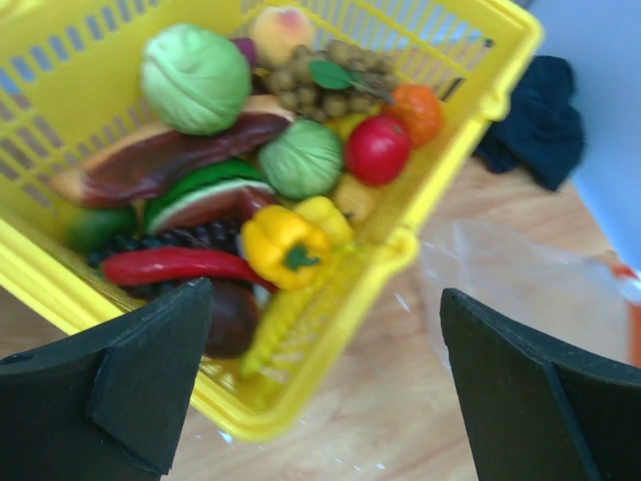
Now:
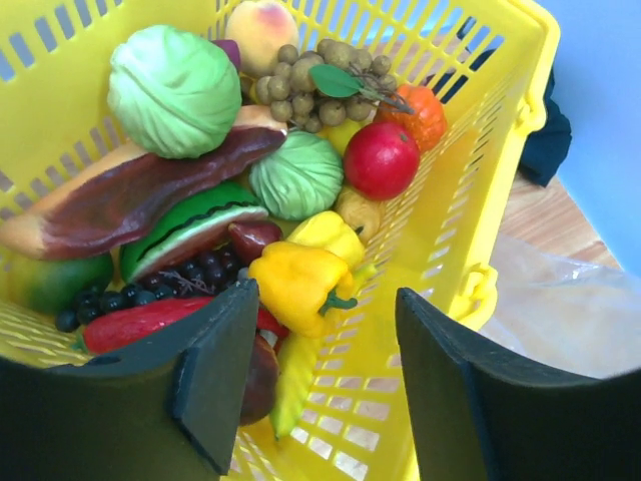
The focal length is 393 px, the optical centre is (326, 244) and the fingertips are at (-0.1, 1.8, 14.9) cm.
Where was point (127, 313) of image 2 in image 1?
[138, 254]
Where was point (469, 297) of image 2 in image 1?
[392, 247]
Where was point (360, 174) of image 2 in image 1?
[355, 161]
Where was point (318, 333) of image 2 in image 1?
[289, 286]
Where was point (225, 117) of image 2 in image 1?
[233, 101]
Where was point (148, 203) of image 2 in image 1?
[166, 169]
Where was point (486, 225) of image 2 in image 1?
[426, 195]
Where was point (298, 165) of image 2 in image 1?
[300, 148]
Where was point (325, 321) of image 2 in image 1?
[296, 275]
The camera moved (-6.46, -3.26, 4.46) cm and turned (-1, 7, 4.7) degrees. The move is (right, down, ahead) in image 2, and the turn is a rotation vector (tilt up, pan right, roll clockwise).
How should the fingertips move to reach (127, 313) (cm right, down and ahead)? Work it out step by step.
In image 1: (138, 254)
Lens distortion: small
With the camera's turn undone = (138, 254) rotated by (1, -7, -4.7) degrees = (77, 266)
Parallax in x = 77 − 127 = -50 px
Pixels from centre = 77 − 326 = -249 px
Depth = (focal length × move right − pixels from centre × move ahead) / parallax = (393 × (-6.46) − (-249) × 4.46) / (-50) = (-2538.78 − (-1110.54)) / (-50) = -1428.24 / (-50) = 28.6 cm
Right of the camera ≈ -14.7 cm
Down from the camera ≈ 5.1 cm
Offset = (right, down, depth) − fingertips = (-14.7, 5.1, 28.6) − (-0.1, 1.8, 14.9) = (-14.6, 3.3, 13.7) cm
Between the fingers? no
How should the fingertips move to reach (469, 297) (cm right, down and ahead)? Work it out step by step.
In image 1: (392, 247)
Lens distortion: small
With the camera's turn undone = (392, 247) rotated by (1, -7, -4.7) degrees = (343, 237)
Parallax in x = 343 − 469 = -126 px
Pixels from centre = 343 − 326 = 17 px
Depth = (focal length × move right − pixels from centre × move ahead) / parallax = (393 × (-6.46) − 17 × 4.46) / (-126) = (-2538.78 − 75.82) / (-126) = -2614.6 / (-126) = 20.8 cm
Right of the camera = (x − centre x) × depth / focal length = (469 − 326) × 20.8 / 393 = 7.6 cm
Down from the camera = (y − centre y) × depth / focal length = (297 − 244) × 20.8 / 393 = 2.8 cm
Offset = (right, down, depth) − fingertips = (7.6, 2.8, 20.8) − (-0.1, 1.8, 14.9) = (7.7, 1.0, 5.9) cm
Between the fingers? no
